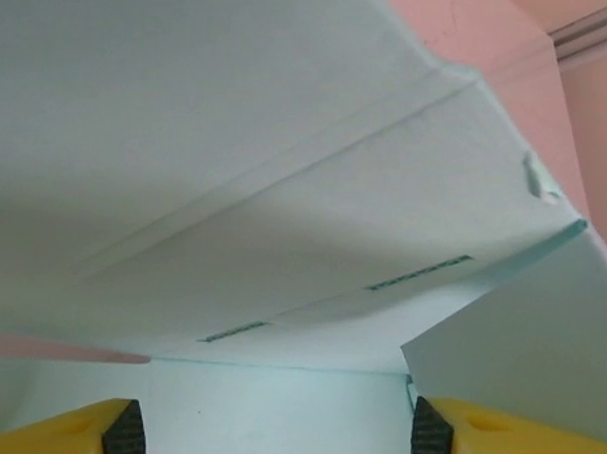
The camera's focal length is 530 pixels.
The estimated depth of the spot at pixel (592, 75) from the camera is 64.8 centimeters.
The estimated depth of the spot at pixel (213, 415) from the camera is 18.9 centimeters.
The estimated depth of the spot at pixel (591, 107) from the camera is 64.6 centimeters.
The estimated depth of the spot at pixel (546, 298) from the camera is 9.8 centimeters.
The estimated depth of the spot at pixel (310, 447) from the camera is 21.8 centimeters.
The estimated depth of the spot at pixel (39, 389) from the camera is 14.8 centimeters.
